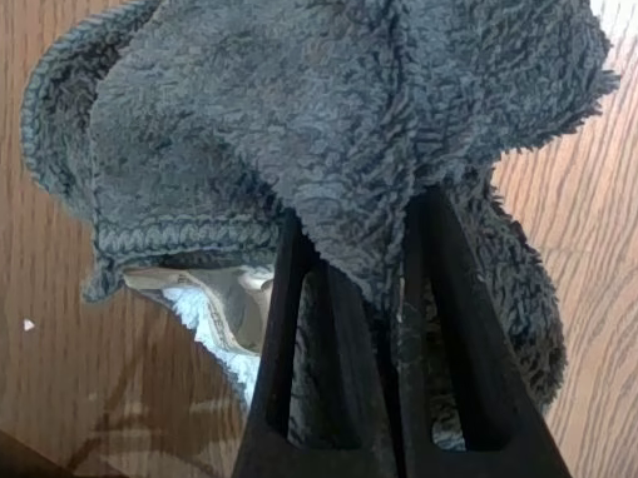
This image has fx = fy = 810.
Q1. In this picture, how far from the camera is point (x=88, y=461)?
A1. 0.564 m

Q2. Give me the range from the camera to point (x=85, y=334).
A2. 0.521 m

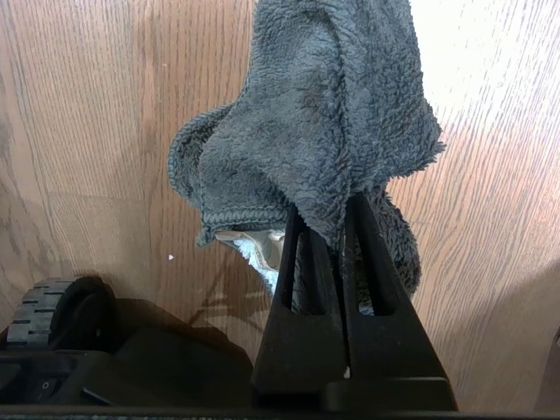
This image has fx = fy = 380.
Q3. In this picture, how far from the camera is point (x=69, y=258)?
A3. 0.548 m

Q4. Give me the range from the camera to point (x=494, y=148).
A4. 0.427 m

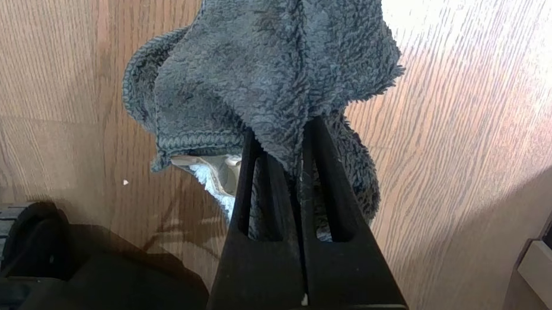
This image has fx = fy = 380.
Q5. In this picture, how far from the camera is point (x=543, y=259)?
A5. 0.529 m

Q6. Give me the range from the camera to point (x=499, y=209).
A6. 0.532 m

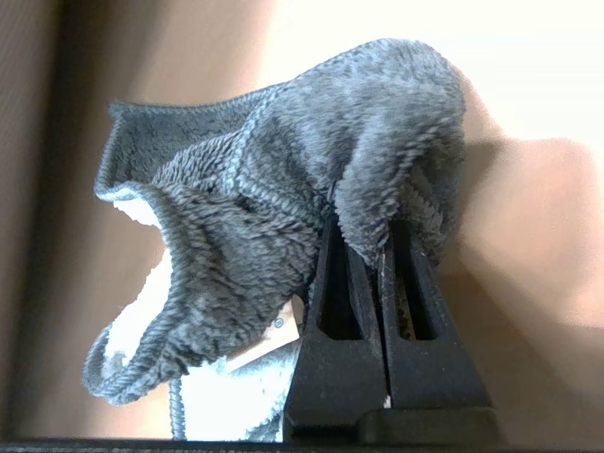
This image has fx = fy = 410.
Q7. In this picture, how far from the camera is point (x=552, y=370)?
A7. 0.095 m

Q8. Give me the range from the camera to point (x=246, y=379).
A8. 0.112 m

